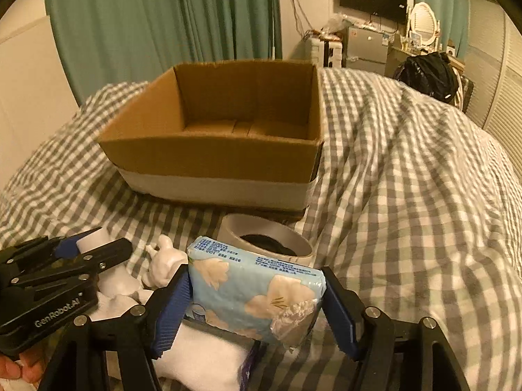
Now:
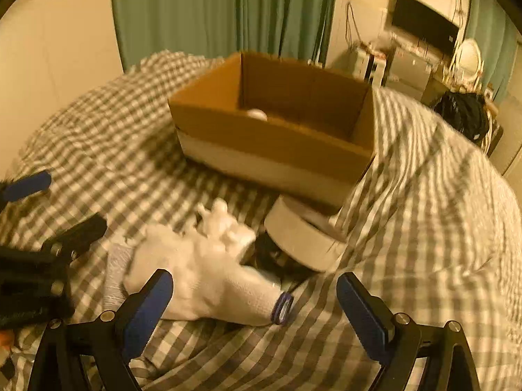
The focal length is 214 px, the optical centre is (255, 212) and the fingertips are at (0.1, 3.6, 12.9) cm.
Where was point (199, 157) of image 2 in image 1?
[144, 190]
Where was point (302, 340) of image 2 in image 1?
[270, 383]
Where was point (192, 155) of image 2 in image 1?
[138, 189]
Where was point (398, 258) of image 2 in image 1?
[375, 263]
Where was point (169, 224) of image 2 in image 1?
[127, 268]
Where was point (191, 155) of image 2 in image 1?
[138, 189]
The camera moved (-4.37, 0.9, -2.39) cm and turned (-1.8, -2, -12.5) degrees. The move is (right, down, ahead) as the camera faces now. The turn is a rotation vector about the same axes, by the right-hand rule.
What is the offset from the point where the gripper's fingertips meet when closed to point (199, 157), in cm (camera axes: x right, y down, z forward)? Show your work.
Match in image 1: (144, 190)
Lens distortion: too large to triangulate
Depth by eye ≈ 25.6 cm
Right of the camera ≈ -7.1 cm
Down from the camera ≈ -6.9 cm
From the fingertips = (right, down, depth) - fingertips = (-7.1, -6.9, 25.6) - (0.1, 3.6, 12.9) = (-7.2, -10.5, 12.7) cm
Between the fingers? no
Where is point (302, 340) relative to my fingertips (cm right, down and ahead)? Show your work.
Match in image 1: (270, 383)
Lens distortion: too large to triangulate
Depth by eye ≈ 13.1 cm
Right of the camera ≈ 3.4 cm
Down from the camera ≈ 9.2 cm
From the fingertips = (right, down, depth) - fingertips = (3.4, 9.2, 13.1) - (0.1, 3.6, 12.9) = (3.3, 5.6, 0.2) cm
Between the fingers? no
